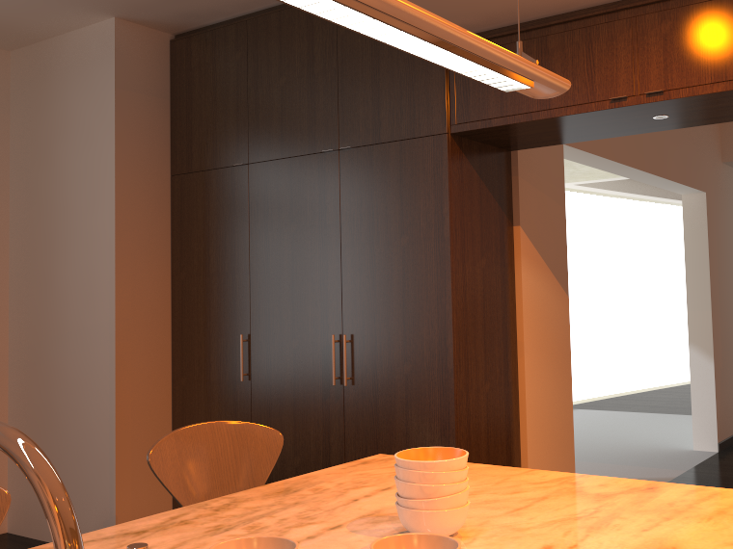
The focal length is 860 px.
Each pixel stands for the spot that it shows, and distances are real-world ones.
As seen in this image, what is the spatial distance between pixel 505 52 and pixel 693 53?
189 centimetres

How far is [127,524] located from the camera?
1.75 m

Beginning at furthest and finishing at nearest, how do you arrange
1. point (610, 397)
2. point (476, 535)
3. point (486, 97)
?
point (610, 397), point (486, 97), point (476, 535)

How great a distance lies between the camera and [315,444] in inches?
174

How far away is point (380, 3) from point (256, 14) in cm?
357

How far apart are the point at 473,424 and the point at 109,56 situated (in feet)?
9.45

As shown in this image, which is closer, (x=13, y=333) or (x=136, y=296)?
(x=136, y=296)

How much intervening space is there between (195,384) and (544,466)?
201 cm

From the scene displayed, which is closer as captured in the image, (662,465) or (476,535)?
(476,535)

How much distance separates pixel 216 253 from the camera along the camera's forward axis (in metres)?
4.88

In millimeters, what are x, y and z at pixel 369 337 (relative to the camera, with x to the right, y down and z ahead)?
(18, 310, 4223)

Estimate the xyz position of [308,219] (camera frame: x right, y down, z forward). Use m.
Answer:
(-0.30, -0.29, 4.47)

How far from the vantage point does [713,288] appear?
7.42m

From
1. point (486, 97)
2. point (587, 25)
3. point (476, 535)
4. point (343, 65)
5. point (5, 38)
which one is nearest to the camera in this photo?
point (476, 535)

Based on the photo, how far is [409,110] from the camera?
4.10 m

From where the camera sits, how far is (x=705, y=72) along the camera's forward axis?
10.8 feet

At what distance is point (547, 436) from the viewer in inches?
181

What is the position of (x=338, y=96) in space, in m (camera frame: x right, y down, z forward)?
(-0.15, -0.91, 4.37)

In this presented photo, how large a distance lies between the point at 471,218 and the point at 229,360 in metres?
1.63

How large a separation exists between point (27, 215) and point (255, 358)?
180 centimetres

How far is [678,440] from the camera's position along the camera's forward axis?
26.1 feet

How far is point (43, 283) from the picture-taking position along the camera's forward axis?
520cm

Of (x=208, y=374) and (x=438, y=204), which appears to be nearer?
(x=438, y=204)
